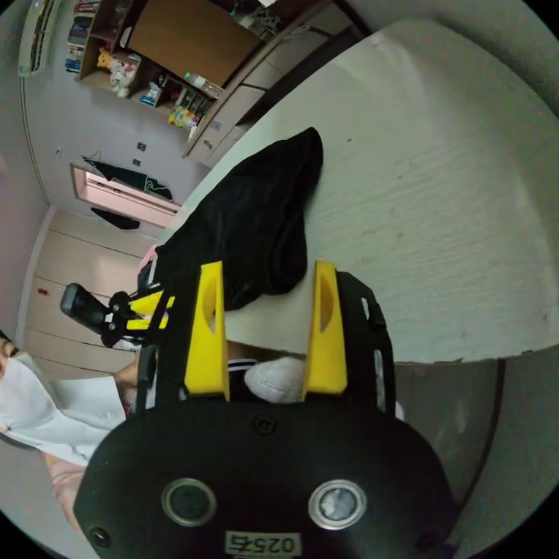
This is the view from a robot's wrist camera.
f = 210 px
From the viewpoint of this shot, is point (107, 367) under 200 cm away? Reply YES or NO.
NO.
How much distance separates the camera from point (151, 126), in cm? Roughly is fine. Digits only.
134
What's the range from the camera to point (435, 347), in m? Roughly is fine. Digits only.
0.10
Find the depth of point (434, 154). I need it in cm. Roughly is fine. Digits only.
12
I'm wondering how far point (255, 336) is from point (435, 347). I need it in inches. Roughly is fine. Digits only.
7
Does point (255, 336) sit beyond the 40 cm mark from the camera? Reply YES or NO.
NO.
